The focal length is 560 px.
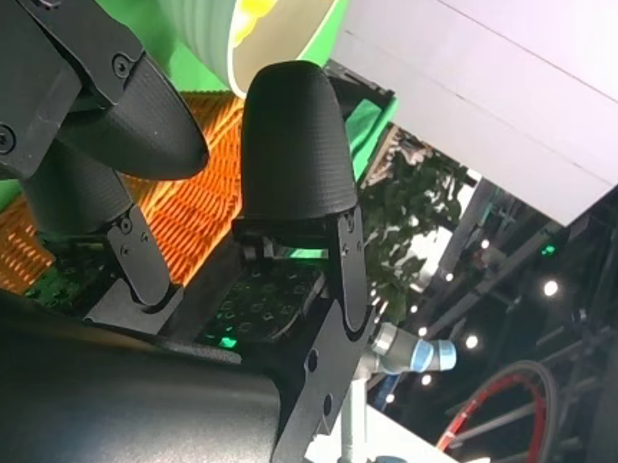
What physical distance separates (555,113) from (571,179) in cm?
36.2

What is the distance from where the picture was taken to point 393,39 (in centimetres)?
252.3

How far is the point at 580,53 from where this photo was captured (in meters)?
2.188

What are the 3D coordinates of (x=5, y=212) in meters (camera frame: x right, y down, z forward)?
(-0.192, -0.012, 0.344)

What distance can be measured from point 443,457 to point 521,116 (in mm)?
1492

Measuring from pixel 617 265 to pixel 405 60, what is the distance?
10.340 ft

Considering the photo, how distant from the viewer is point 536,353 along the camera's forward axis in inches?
207.74

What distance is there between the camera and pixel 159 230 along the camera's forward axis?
0.513 meters

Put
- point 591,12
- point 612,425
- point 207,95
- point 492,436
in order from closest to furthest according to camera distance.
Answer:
point 207,95, point 591,12, point 612,425, point 492,436

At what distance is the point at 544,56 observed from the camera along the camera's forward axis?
2.261 metres

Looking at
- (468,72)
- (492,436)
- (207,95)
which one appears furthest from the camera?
(492,436)

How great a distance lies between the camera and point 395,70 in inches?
104.06

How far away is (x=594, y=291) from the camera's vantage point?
470.5cm

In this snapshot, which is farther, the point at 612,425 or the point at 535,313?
the point at 535,313

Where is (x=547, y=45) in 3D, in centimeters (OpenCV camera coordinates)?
(93.5, -73.3, 222.5)

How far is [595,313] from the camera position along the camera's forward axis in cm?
448.3

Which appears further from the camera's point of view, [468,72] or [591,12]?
[468,72]

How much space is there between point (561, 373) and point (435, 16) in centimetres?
345.9

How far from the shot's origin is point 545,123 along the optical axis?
8.074 ft

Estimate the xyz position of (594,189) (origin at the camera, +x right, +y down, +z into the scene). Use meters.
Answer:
(1.305, -0.189, 2.579)

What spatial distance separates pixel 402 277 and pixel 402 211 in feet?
1.742

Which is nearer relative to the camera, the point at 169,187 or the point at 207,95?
the point at 169,187

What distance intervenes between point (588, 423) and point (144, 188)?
4.556 meters
